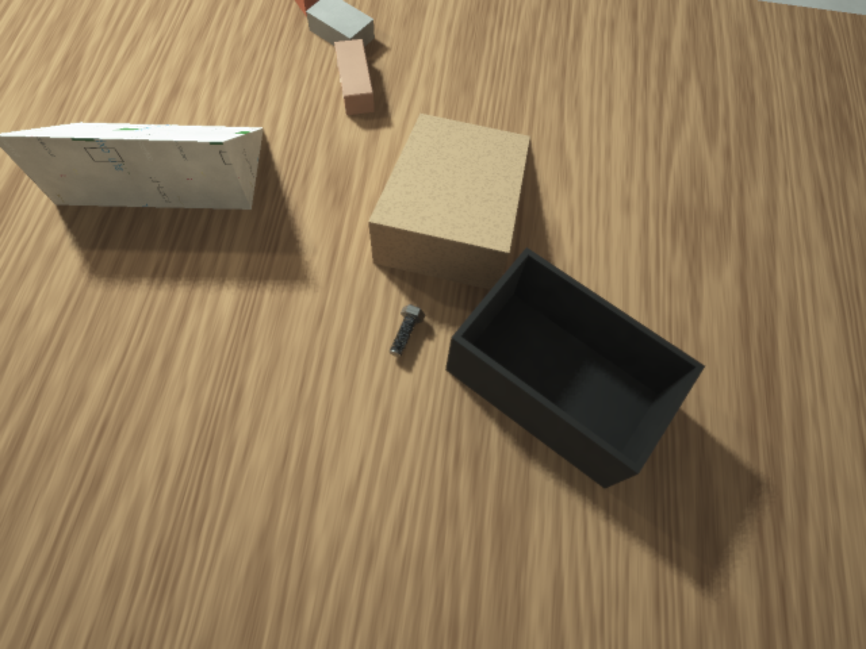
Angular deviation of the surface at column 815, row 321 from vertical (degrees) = 90
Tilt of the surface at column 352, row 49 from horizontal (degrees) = 0
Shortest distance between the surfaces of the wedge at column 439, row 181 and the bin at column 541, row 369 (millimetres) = 8
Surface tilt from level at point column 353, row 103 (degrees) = 90
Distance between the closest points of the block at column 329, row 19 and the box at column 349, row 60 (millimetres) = 4
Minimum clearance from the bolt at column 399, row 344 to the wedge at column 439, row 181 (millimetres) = 34
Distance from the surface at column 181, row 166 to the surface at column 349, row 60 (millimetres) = 182
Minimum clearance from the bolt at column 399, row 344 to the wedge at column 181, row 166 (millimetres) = 153
